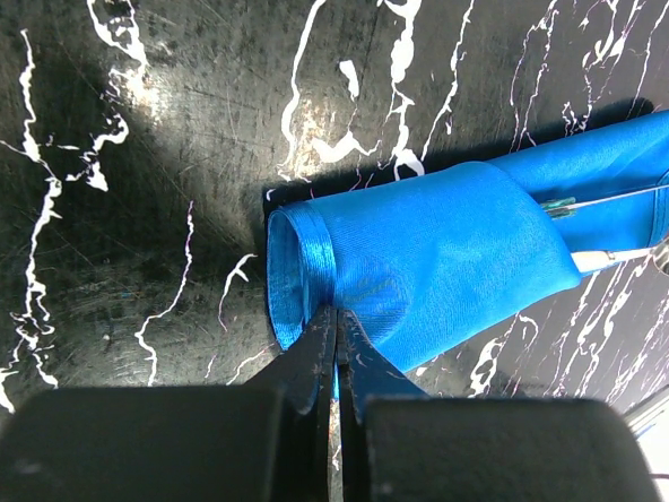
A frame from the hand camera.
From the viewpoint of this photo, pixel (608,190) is 9 in away.
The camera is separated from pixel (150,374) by 5 in.
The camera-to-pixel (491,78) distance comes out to 6 in.
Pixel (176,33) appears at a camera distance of 4 in.
